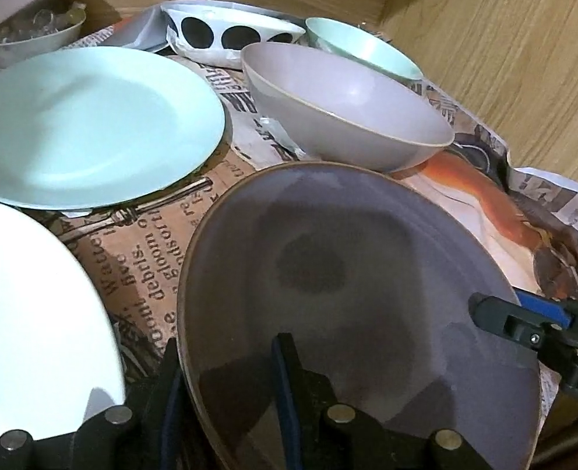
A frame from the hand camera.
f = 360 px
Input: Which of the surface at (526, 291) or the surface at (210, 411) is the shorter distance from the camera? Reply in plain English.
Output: The closer one is the surface at (210, 411).
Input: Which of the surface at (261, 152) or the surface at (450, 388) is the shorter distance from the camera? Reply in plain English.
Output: The closer one is the surface at (450, 388).
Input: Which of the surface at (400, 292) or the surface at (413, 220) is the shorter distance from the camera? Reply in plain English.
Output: The closer one is the surface at (400, 292).
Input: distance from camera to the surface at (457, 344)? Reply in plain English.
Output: Roughly 168 mm from the viewpoint.
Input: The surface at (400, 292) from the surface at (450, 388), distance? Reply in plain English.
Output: Somewhere around 57 mm.
